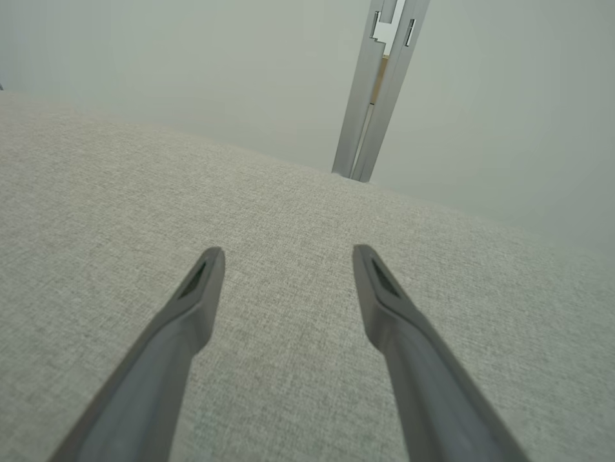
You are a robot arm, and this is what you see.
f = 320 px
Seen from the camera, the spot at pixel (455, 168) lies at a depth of 55cm.
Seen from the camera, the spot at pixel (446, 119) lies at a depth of 52cm.
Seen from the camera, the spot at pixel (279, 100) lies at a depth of 58cm.
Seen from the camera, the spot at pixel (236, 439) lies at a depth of 10cm.
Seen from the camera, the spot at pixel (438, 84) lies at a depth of 50cm.
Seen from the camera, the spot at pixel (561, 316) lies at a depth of 19cm.
